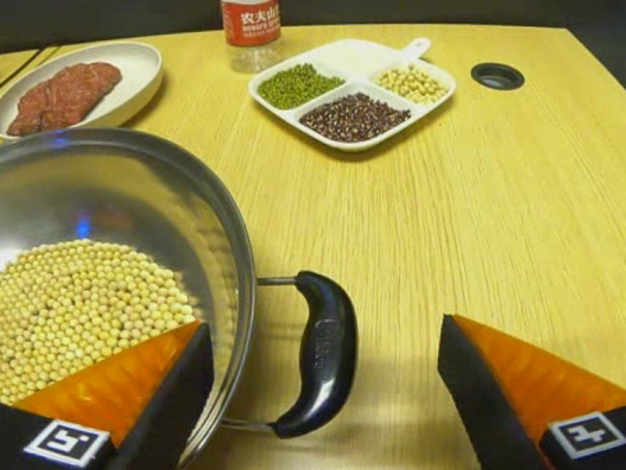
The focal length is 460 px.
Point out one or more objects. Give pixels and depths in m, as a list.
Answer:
- steel pot (49, 193): 0.264 m

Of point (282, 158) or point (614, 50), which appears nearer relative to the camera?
point (282, 158)

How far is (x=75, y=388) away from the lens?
0.11 meters

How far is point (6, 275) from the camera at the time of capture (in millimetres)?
250

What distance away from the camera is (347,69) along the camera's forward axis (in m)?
0.39

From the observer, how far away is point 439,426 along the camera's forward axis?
0.19 metres

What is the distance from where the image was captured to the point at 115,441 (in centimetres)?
8.6

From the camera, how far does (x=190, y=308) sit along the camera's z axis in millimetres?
231

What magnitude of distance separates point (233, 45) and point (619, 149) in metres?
0.38

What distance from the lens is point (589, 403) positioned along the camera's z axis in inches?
3.54

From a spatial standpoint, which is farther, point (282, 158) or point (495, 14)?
point (495, 14)

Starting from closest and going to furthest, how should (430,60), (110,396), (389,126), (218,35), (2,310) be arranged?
(110,396) < (2,310) < (389,126) < (430,60) < (218,35)

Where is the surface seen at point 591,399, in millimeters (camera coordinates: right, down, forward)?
(70, 53, 92)

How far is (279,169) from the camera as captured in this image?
12.79 inches

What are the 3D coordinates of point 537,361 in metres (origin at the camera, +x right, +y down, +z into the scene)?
(0.064, 0.045, 0.114)

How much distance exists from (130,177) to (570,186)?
0.974ft

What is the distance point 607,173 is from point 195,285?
0.30 metres

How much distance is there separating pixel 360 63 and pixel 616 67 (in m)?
0.37
